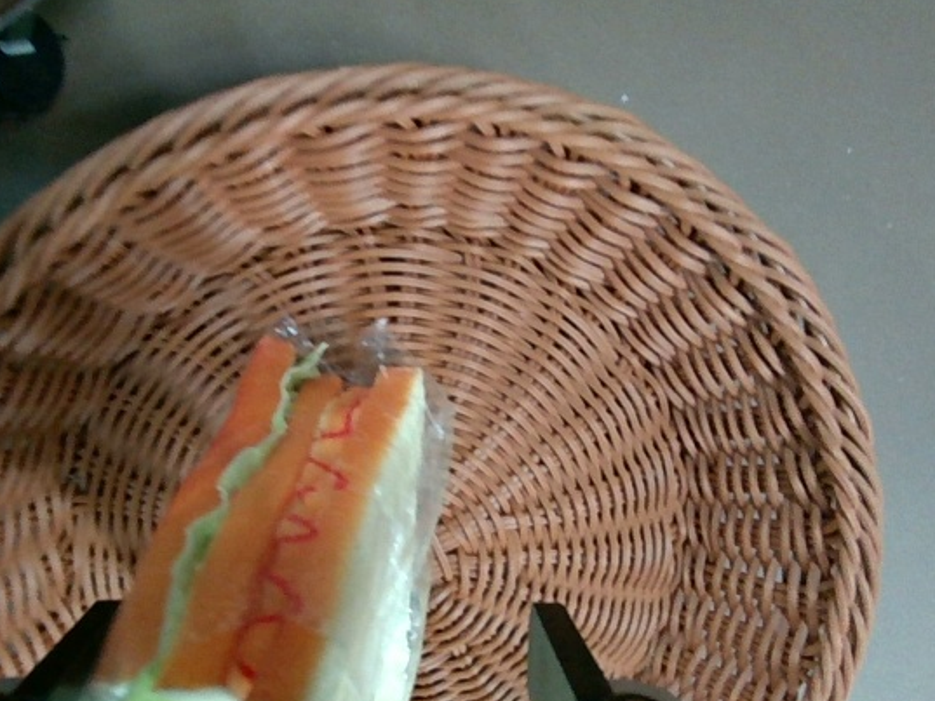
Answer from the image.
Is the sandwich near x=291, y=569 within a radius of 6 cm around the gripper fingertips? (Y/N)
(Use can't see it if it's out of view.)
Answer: Y.
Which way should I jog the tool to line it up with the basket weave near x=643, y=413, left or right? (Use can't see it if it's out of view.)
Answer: From what I can see, right.
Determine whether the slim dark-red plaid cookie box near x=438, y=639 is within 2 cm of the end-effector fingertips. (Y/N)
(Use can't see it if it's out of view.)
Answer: can't see it
